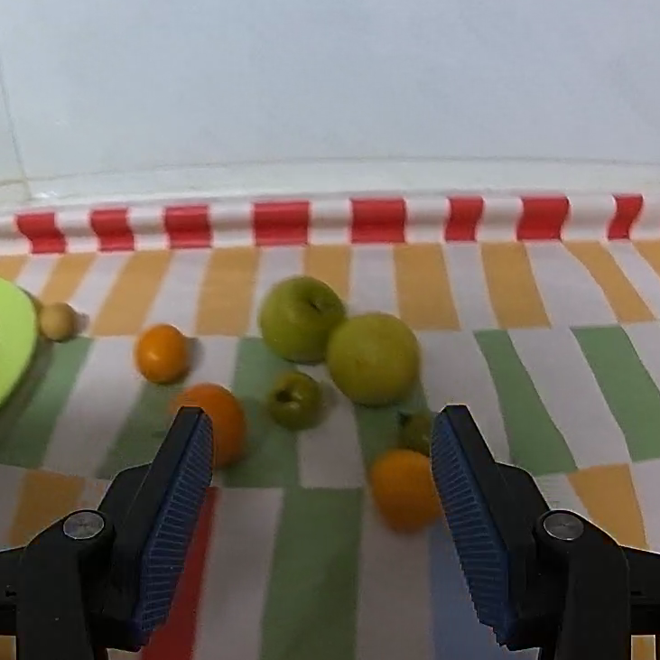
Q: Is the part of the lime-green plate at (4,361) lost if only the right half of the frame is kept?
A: Yes.
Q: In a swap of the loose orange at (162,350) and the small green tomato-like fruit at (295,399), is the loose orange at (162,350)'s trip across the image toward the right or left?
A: Right.
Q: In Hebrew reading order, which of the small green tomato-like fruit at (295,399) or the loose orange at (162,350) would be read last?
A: The loose orange.
